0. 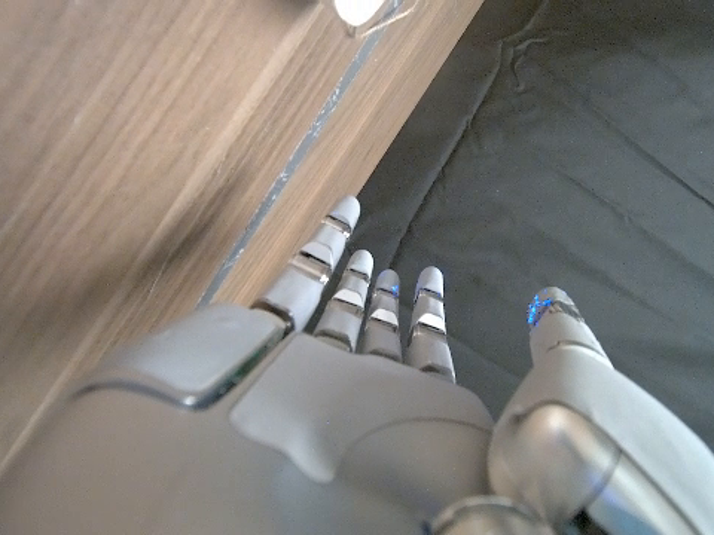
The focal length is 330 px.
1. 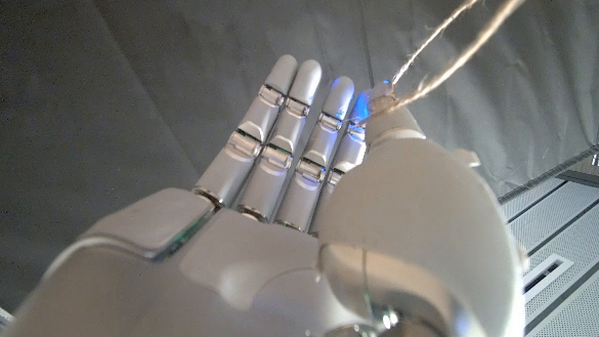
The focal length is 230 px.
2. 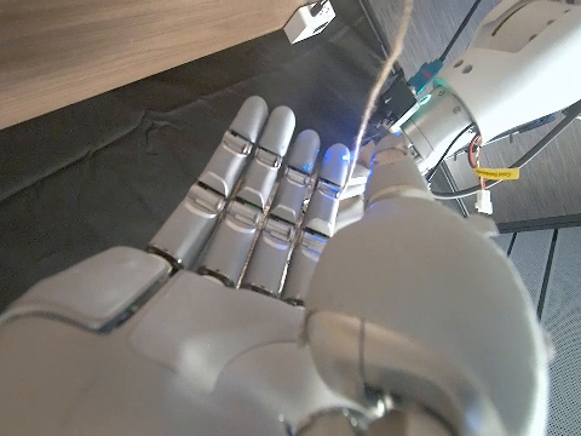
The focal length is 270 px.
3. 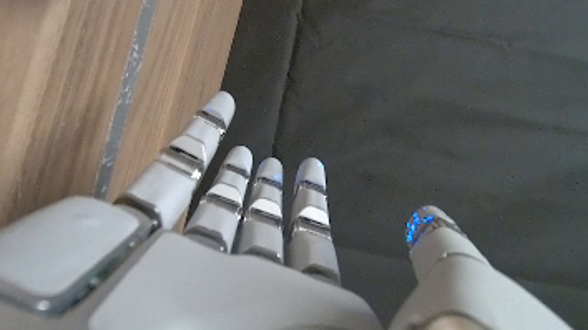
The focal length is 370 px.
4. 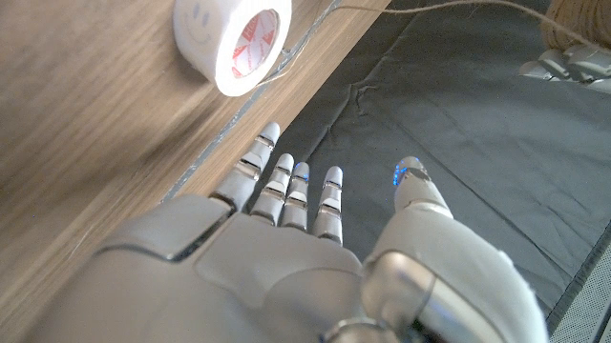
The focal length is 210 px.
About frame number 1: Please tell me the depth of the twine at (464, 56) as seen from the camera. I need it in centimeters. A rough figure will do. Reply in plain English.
The camera is 51 centimetres from the twine at (464, 56).
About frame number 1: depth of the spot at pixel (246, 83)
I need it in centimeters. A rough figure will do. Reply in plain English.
Close to 39 centimetres.
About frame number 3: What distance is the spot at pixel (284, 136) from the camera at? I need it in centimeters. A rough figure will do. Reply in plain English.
50 centimetres.
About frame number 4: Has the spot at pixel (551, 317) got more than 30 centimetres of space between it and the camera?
Yes.
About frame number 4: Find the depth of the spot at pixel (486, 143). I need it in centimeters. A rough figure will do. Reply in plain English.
I'd estimate 56 centimetres.
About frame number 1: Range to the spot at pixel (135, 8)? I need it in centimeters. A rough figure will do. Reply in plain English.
About 32 centimetres from the camera.
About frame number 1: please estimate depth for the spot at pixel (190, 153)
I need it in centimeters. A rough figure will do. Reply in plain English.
39 centimetres from the camera.
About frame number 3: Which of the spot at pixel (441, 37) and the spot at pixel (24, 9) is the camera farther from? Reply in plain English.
The more distant is the spot at pixel (441, 37).
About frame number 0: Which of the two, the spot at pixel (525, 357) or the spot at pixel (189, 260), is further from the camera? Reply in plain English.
That would be the spot at pixel (525, 357).
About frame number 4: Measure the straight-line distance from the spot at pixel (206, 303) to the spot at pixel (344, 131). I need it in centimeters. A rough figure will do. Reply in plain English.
They're about 50 centimetres apart.
